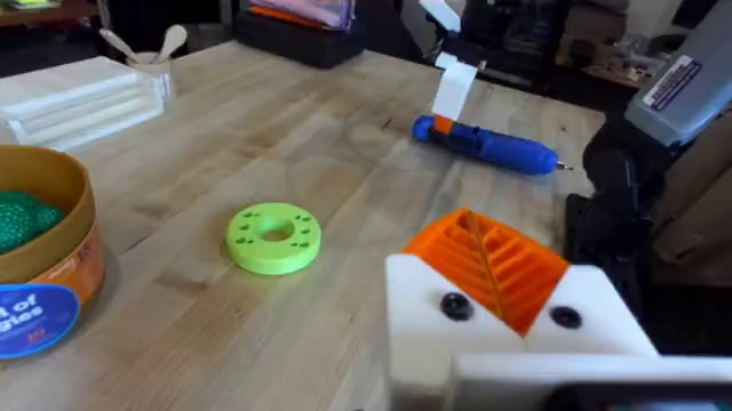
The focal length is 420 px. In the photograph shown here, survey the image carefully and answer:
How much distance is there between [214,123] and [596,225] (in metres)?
0.503

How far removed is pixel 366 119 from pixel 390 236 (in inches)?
11.42

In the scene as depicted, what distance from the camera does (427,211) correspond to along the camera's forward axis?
49.8cm

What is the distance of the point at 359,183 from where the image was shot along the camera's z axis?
1.721 feet

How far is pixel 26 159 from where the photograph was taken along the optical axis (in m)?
0.323

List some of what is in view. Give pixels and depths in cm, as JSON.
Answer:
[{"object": "bucket", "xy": [46, 257], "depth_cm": 25.9}]

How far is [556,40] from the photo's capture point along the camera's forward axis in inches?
57.03

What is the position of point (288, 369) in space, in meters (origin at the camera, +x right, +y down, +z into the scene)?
(-0.055, 0.119, 0.309)

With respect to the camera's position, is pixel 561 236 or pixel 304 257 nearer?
pixel 304 257

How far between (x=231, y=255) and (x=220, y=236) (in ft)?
0.128

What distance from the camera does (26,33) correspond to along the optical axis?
2.732 metres

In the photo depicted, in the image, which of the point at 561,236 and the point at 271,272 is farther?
the point at 561,236

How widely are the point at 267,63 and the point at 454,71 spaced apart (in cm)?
44.0

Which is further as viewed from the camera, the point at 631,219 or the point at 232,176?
the point at 232,176

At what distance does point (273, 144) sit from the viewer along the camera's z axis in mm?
573

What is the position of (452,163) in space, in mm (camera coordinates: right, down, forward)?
(129, -66, 601)

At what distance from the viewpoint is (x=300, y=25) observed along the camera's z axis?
31.79 inches

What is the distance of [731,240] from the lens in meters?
1.010
